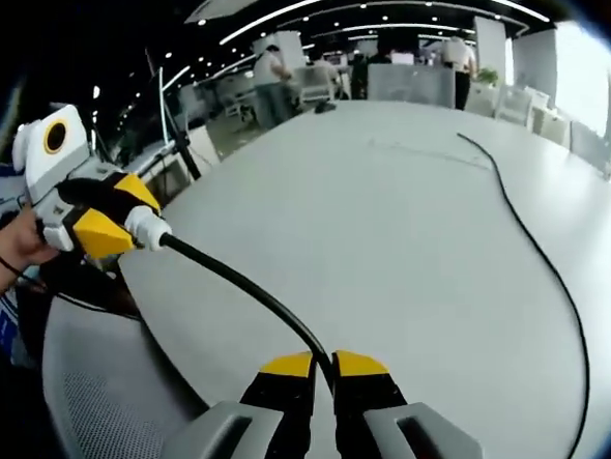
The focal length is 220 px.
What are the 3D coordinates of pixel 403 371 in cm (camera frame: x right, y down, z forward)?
(8.4, 12.2, 14.7)

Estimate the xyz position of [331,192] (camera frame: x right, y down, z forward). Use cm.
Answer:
(4.5, -6.4, 37.1)

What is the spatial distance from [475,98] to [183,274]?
3465mm

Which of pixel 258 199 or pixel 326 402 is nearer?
pixel 326 402

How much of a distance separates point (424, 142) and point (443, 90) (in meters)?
0.615

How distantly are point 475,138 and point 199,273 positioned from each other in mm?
750

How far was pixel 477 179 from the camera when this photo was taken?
314 mm

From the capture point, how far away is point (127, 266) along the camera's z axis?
378mm

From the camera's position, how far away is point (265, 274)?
27.0cm

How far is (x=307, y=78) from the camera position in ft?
8.161

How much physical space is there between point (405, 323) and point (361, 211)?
179 mm

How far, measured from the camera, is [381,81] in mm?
868

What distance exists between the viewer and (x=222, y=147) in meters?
3.471

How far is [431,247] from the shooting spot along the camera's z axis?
0.237m

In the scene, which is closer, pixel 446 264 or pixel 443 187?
pixel 446 264

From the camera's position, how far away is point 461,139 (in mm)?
455
